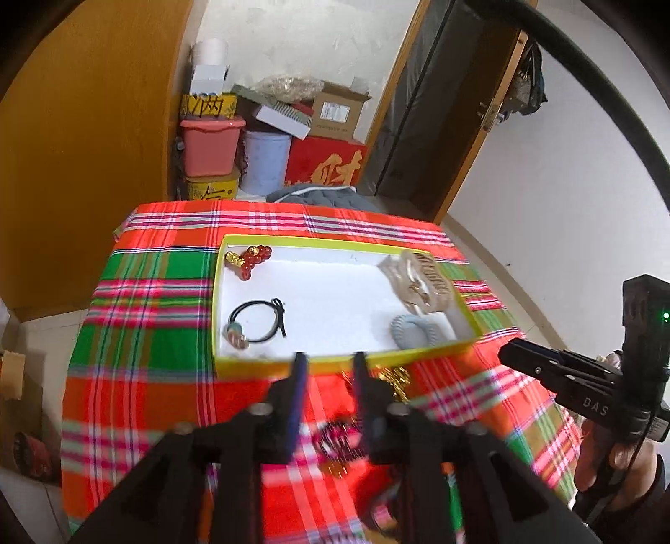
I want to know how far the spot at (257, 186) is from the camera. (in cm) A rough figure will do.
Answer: 93
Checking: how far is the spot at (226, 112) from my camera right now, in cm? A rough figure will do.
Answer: 65
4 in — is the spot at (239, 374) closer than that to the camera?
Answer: No
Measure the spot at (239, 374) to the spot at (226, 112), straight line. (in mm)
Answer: 852
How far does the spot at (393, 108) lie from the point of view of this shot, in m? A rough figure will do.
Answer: 1.38
